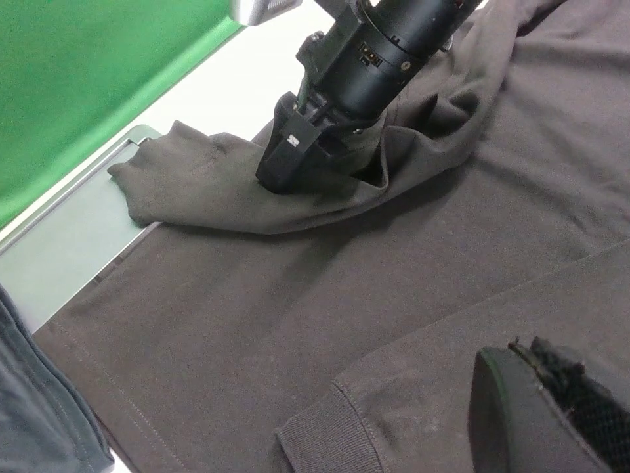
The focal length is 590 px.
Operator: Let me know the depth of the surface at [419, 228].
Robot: 436 mm
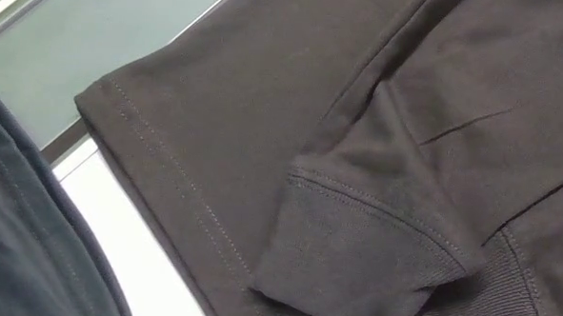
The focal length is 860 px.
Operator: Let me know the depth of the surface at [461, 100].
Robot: 412 mm
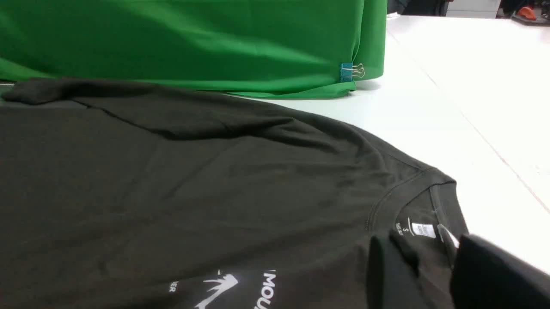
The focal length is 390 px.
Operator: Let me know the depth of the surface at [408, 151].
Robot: 509 mm
